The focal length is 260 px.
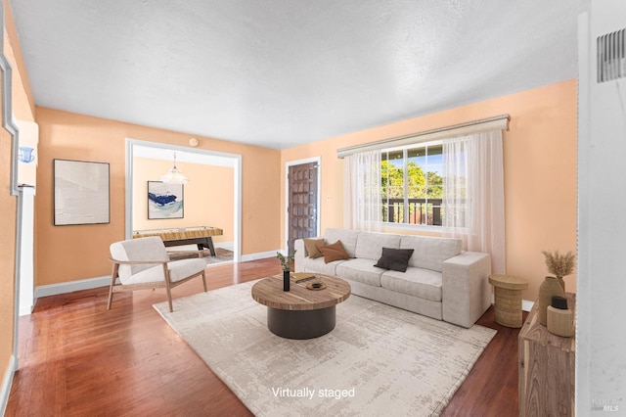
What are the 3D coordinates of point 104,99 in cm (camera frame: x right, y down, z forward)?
(-266, -139, 334)

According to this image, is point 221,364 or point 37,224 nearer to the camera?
point 221,364

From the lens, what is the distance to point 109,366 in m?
2.07

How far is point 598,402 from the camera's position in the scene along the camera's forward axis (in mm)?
768

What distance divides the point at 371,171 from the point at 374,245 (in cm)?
133

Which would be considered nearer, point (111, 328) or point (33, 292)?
point (111, 328)

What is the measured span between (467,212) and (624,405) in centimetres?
297

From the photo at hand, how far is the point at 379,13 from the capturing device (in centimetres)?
182

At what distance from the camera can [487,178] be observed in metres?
3.29

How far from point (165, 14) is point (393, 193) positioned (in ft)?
11.8

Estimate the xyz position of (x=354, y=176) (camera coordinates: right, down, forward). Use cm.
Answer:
(75, -57, 474)

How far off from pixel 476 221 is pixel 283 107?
117 inches

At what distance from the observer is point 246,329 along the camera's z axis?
2633 millimetres

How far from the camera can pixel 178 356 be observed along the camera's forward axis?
7.23 feet

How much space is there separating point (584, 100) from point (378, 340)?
2.23 m

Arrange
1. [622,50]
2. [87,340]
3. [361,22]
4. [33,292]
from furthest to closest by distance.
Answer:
[33,292], [87,340], [361,22], [622,50]

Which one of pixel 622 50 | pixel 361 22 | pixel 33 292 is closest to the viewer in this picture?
pixel 622 50

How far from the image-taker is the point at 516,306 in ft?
8.79

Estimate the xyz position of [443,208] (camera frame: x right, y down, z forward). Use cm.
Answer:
(182, -1, 365)

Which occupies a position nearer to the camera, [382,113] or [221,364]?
[221,364]

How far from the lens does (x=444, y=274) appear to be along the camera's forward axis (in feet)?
9.12

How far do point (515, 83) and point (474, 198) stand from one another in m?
1.34

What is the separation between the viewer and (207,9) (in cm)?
180
